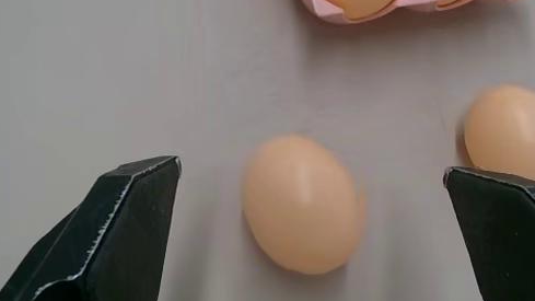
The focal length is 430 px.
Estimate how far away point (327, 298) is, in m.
0.142
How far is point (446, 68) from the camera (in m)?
0.195
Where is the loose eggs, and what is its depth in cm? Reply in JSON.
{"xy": [303, 204], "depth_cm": 12.6}
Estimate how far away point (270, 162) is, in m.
0.134
